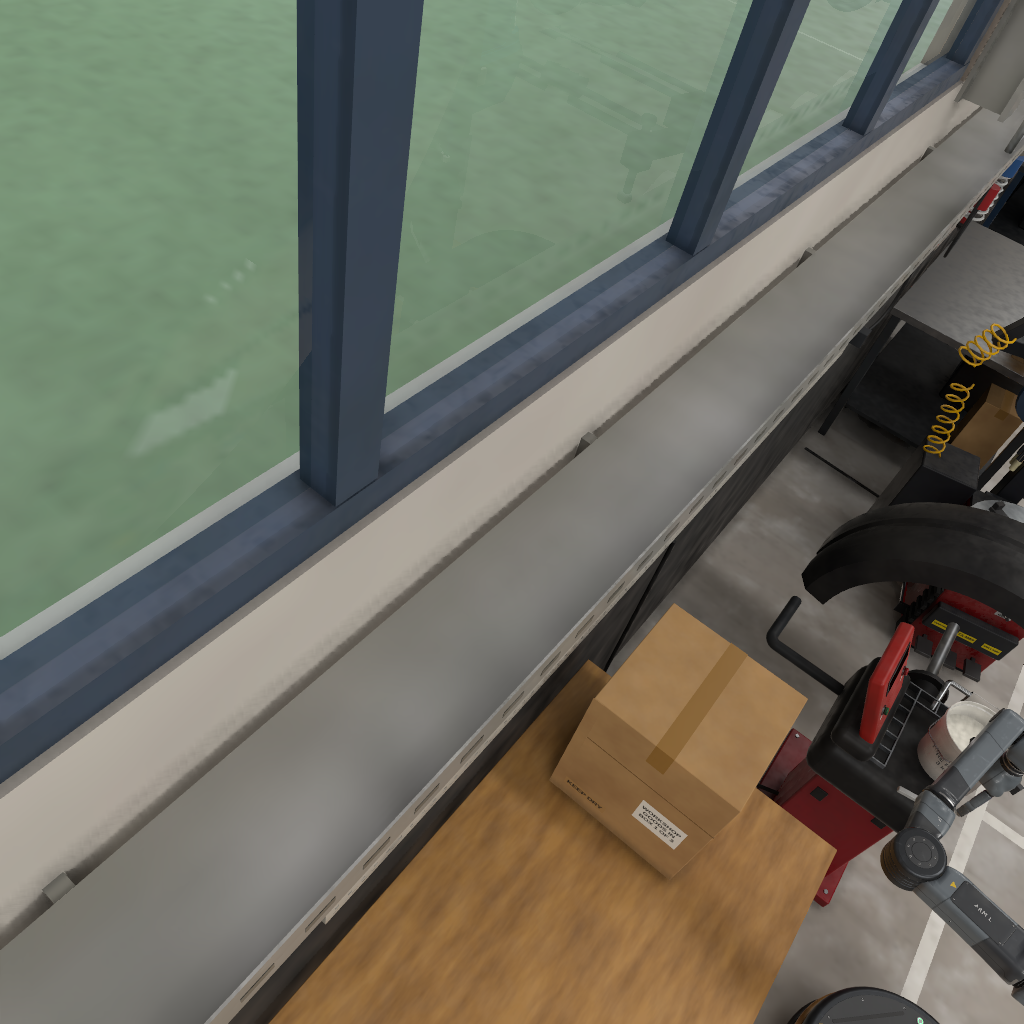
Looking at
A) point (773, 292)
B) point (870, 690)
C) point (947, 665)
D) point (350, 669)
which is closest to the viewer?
point (350, 669)

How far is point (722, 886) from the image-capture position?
7.181 feet

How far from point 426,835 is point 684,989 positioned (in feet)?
2.447

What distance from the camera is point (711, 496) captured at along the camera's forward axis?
2.744 metres

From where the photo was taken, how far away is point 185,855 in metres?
0.761

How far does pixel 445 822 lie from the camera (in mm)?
2162

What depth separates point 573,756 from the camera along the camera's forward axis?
2136 mm

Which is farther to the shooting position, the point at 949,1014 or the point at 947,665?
the point at 947,665

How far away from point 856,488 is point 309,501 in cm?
423.6

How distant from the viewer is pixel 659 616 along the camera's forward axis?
366.6 cm

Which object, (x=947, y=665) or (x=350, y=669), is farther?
(x=947, y=665)

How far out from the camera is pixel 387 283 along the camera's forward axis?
0.634 metres

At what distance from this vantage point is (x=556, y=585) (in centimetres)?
104.3

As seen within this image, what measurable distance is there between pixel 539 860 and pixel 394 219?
1912mm

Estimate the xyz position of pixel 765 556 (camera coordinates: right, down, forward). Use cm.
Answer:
(123.1, 21.6, 402.4)

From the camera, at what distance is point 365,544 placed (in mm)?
847

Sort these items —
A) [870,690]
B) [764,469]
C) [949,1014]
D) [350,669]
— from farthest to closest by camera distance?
[764,469] > [949,1014] > [870,690] > [350,669]

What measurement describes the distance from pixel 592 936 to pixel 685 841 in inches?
13.13

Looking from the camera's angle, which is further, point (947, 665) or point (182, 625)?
point (947, 665)

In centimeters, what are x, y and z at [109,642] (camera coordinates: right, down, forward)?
(-31.4, 10.2, 64.6)

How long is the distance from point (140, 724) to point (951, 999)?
317.5cm

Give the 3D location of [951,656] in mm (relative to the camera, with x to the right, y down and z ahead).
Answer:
(1930, 635, 3641)

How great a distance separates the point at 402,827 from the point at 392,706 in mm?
135
